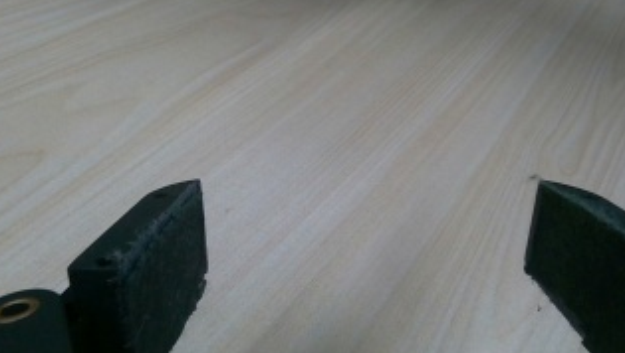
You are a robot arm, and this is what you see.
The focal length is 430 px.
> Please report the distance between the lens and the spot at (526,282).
161 millimeters.
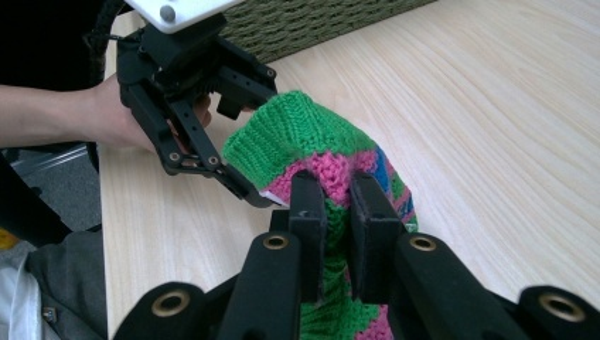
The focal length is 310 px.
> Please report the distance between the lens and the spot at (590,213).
218 millimeters.
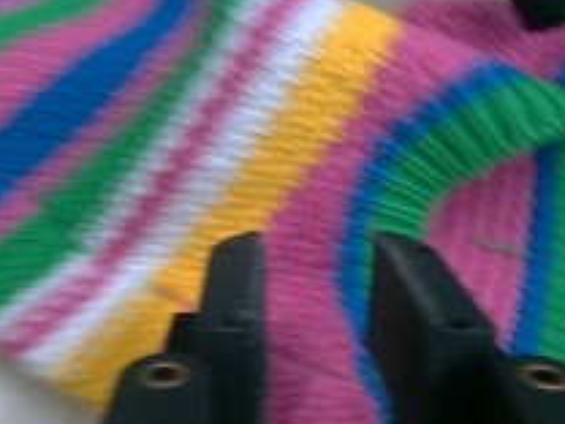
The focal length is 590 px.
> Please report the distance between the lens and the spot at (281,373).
115 millimeters.
